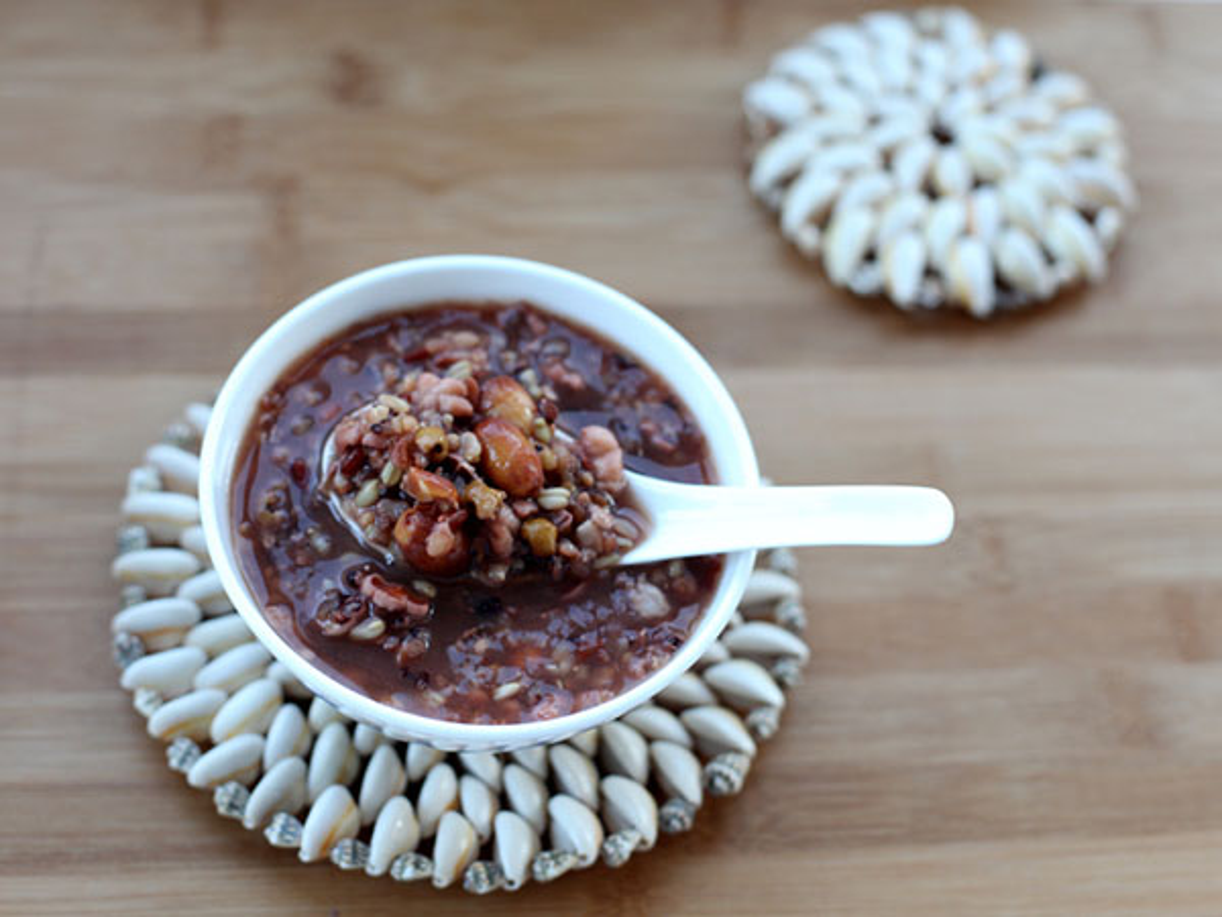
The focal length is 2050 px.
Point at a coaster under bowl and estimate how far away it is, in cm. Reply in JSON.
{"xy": [418, 783], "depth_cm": 45.7}
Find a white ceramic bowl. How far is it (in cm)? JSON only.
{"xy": [469, 288], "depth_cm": 45.1}
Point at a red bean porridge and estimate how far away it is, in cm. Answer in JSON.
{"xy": [469, 512], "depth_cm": 40.7}
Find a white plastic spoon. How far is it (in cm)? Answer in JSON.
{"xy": [762, 516], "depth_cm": 42.4}
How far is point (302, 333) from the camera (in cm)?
43.5
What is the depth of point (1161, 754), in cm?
48.7
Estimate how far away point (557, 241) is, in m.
0.54
